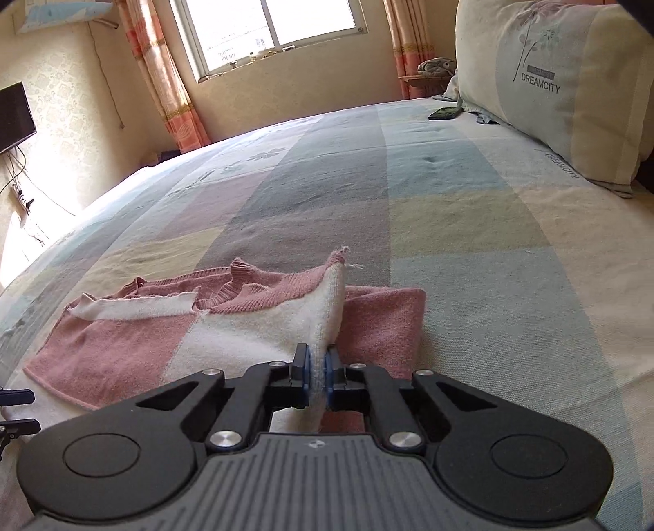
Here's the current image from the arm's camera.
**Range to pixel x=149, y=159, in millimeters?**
Looks like 2375 millimeters.

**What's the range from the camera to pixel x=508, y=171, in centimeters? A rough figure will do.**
About 36 centimeters from the camera.

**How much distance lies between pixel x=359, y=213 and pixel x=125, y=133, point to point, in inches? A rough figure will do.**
Straight line: 106 inches.

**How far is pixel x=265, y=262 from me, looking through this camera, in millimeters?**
I'd estimate 320 millimeters.

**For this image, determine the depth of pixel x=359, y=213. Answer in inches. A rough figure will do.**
Looks like 14 inches.

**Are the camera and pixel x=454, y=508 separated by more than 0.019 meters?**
yes

